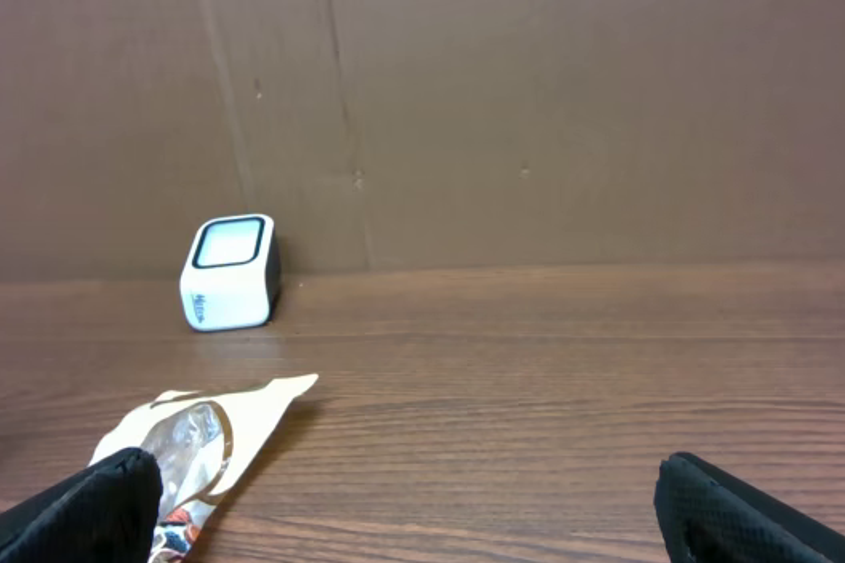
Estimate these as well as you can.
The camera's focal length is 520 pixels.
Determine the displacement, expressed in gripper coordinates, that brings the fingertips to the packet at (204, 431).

left by 0.138 meters, down by 0.157 meters, forward by 0.197 meters

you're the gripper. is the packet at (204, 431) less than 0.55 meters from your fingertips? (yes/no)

yes

